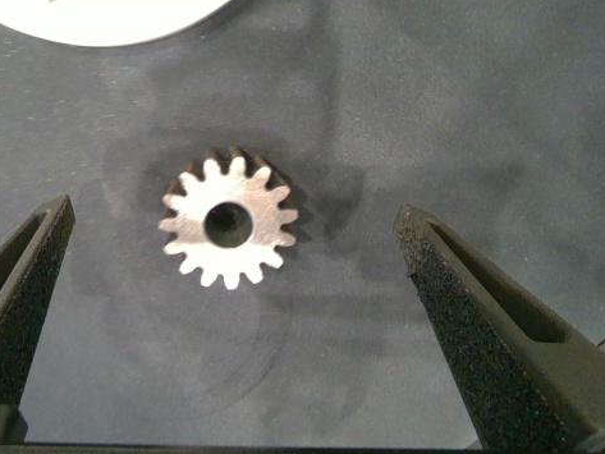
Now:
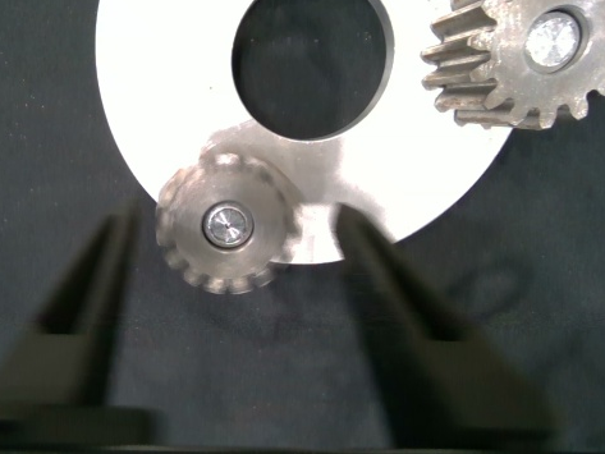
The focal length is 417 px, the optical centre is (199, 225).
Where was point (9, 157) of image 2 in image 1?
out of view
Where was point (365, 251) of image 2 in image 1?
on the gripper
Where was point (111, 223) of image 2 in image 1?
on the gripper
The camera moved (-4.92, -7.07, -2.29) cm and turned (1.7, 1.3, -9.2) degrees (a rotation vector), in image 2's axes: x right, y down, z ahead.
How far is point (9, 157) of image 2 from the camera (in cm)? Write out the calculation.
Match in image 1: out of view, so can't triangulate
Depth by eye ~ 15.1 cm
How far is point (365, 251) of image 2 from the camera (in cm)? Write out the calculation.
Match in image 1: it moves with the camera, so can't triangulate
Depth by eye ~ 10.7 cm
